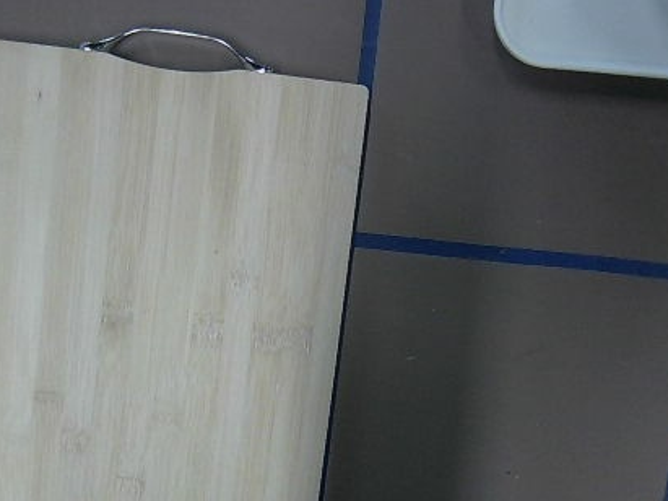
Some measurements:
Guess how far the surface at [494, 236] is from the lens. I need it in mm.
492mm

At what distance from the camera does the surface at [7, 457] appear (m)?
0.473m

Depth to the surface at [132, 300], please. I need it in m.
0.468m

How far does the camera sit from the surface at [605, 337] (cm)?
49.8cm

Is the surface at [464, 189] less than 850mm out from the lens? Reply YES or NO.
YES

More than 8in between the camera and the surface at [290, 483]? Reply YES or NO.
YES

